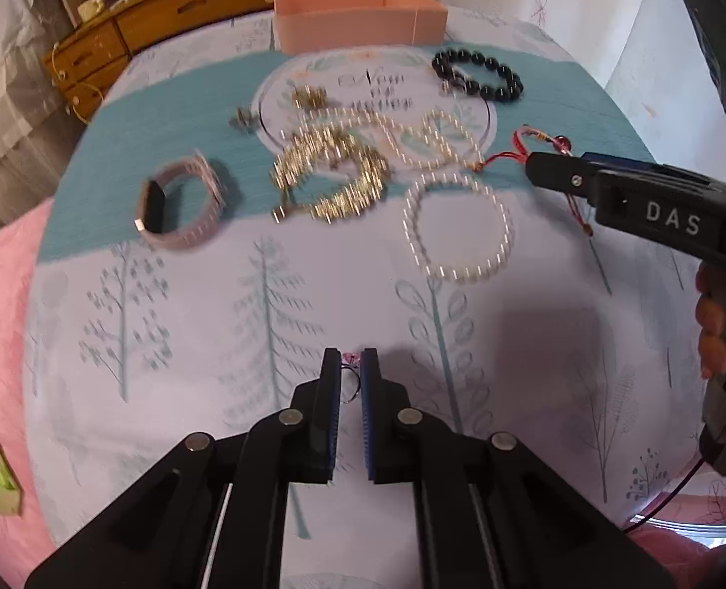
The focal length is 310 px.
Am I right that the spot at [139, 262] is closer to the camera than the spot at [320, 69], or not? yes
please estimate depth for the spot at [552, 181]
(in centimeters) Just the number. 12.6
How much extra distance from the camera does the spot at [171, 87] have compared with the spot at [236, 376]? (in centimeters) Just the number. 8.6
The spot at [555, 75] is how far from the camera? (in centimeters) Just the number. 25.0
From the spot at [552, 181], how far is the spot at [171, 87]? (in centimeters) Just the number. 36.8
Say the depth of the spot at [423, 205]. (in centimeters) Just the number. 17.7
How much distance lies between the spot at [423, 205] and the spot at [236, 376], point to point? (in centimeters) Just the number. 14.3
